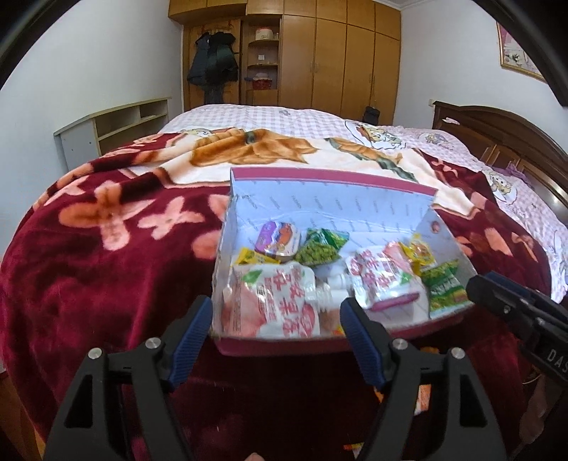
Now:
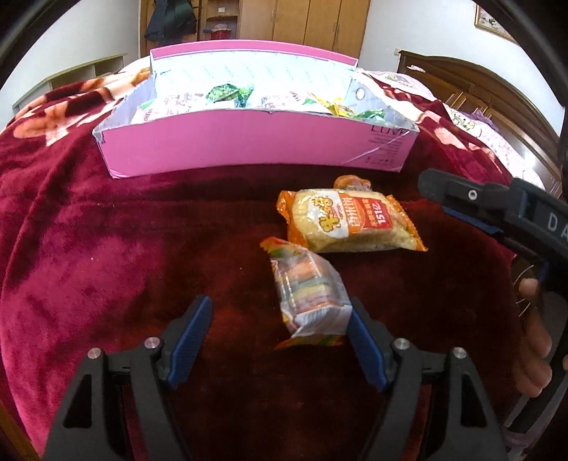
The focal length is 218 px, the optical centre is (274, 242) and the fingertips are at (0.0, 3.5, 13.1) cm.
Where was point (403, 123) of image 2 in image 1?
[470, 274]
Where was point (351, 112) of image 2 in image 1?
[427, 254]
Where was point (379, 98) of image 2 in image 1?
[453, 237]
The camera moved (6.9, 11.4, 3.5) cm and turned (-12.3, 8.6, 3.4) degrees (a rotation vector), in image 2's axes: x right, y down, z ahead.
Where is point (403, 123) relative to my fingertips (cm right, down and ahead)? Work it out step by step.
Match in image 1: (470, 274)
Lens distortion: too large to triangulate
Depth by eye ~ 17.2 cm
Right of the camera ~ 13.4 cm
Down from the camera ~ -12.4 cm
From the fingertips = (right, down, depth) - fingertips = (13.4, -12.4, 17.2) - (0.0, 3.5, 13.1) = (13.4, -15.9, 4.1) cm
Between the fingers? no
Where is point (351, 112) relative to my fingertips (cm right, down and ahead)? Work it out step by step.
Match in image 1: (427, 254)
Lens distortion: too large to triangulate
Depth by eye ~ 22.6 cm
Right of the camera ~ 9.6 cm
Down from the camera ~ -16.4 cm
From the fingertips = (right, down, depth) - fingertips = (9.6, -16.4, 22.6) - (0.0, 3.5, 13.1) = (9.6, -19.9, 9.5) cm
Between the fingers? no
